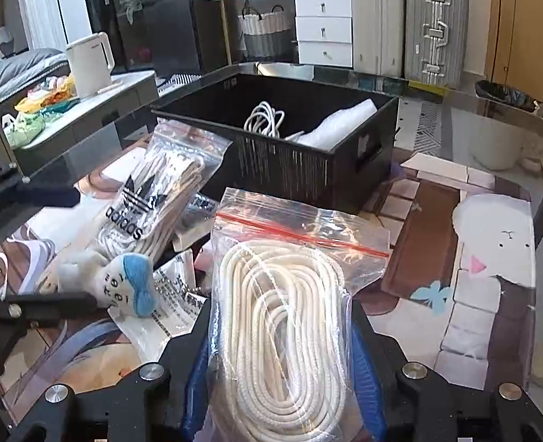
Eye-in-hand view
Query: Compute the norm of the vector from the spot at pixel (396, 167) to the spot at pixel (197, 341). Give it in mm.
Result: That's roughly 266 millimeters.
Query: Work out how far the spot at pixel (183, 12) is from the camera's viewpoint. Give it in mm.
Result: 1941 millimeters from the camera.
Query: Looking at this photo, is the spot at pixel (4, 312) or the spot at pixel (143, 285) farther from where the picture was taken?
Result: The spot at pixel (143, 285) is deeper.
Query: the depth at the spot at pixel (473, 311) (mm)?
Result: Around 172 millimeters.
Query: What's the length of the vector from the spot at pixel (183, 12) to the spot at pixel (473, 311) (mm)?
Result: About 2456 millimeters, straight-line.
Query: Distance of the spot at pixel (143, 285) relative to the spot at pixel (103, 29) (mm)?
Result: About 3257 millimeters.
